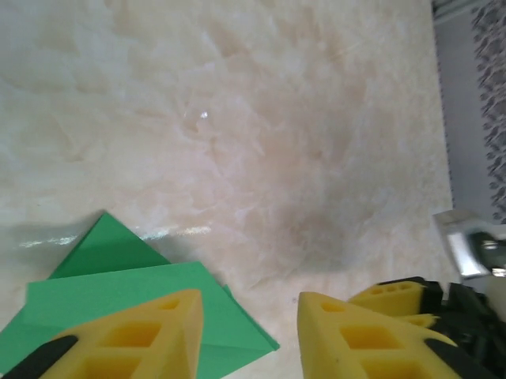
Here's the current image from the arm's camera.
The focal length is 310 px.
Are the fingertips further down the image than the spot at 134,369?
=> No
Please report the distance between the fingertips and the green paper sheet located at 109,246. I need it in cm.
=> Approximately 13.5 centimetres
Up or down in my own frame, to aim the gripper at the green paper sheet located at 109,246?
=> Down
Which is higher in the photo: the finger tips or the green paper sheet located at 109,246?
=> The green paper sheet located at 109,246
